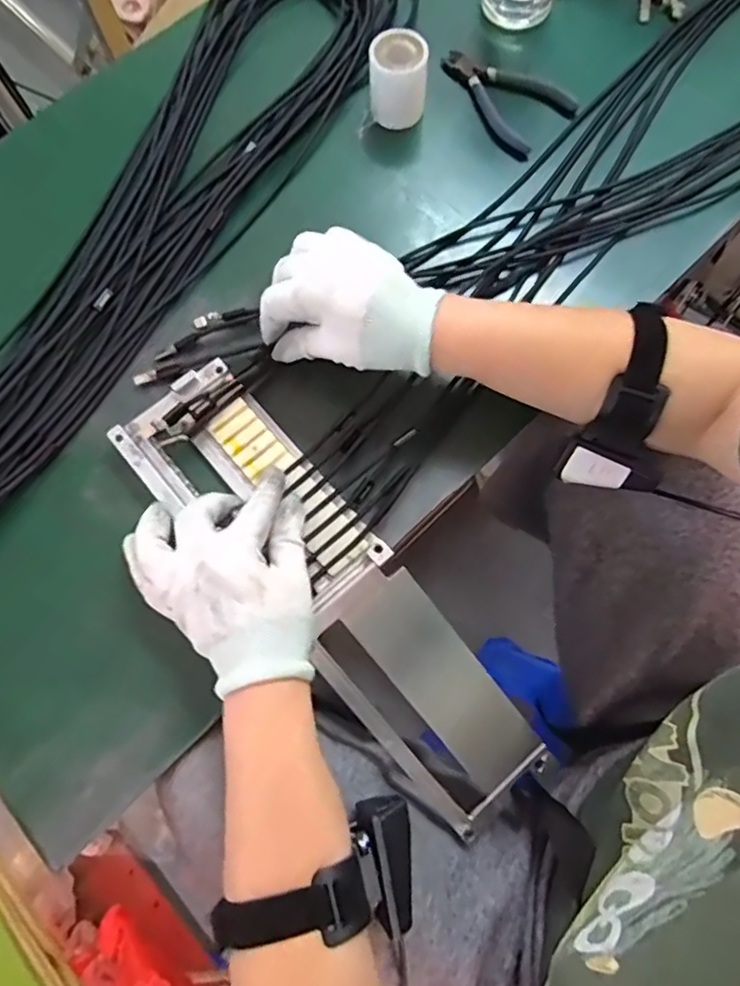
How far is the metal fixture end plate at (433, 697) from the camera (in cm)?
40.8
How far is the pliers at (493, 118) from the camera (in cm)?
52.1
